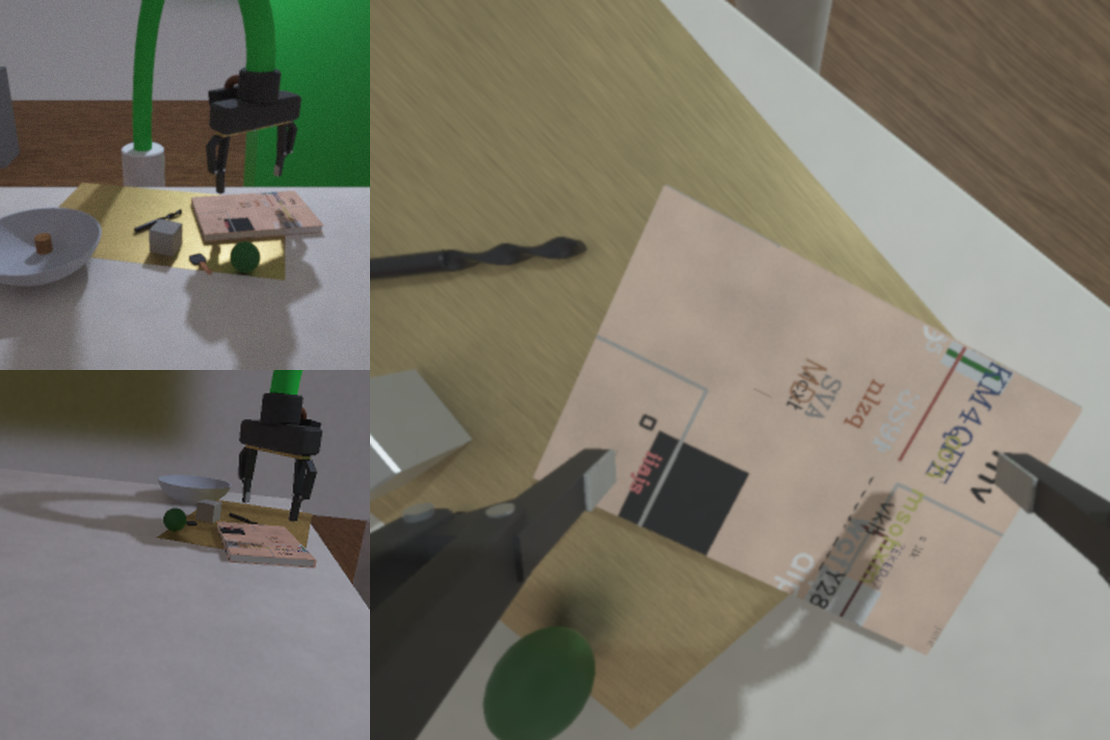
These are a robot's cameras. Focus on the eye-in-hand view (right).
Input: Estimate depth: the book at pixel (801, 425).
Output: 16.4 centimetres.
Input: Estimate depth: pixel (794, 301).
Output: 15.7 centimetres.
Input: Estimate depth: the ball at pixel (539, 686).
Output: 16.9 centimetres.
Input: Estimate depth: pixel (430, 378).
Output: 18.9 centimetres.
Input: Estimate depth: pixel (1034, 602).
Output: 18.1 centimetres.
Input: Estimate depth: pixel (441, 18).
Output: 16.5 centimetres.
